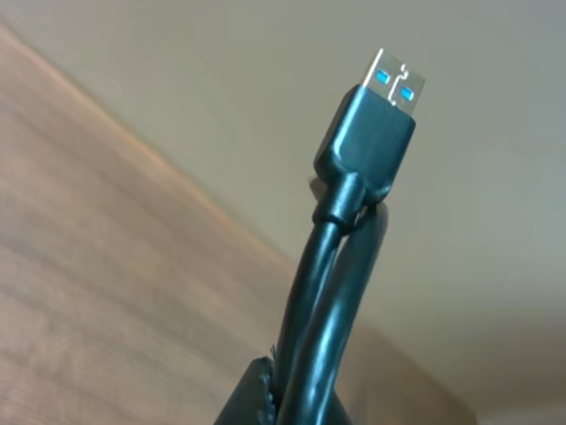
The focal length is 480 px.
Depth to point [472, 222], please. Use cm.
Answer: 68.3 centimeters
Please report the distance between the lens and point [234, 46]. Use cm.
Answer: 55.0 centimeters
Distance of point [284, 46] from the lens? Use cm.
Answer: 54.1 centimeters
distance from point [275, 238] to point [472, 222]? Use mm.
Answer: 298 millimeters
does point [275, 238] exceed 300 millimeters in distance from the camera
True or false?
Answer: true
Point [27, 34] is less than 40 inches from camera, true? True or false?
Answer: true
